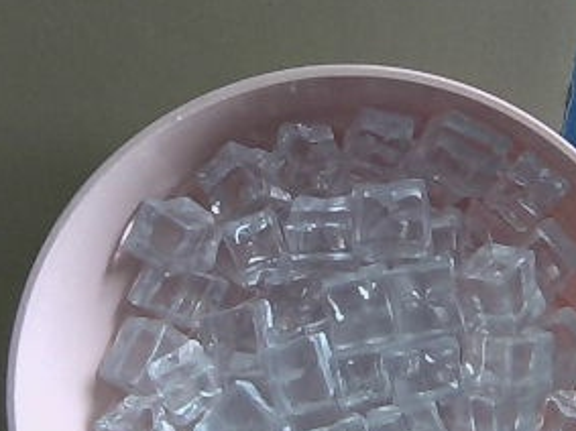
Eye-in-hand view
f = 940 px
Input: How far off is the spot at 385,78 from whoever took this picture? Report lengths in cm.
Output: 26.7 cm
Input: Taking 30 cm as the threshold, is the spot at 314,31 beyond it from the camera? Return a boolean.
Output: true
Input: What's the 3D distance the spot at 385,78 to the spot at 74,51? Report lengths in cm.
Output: 15.8 cm
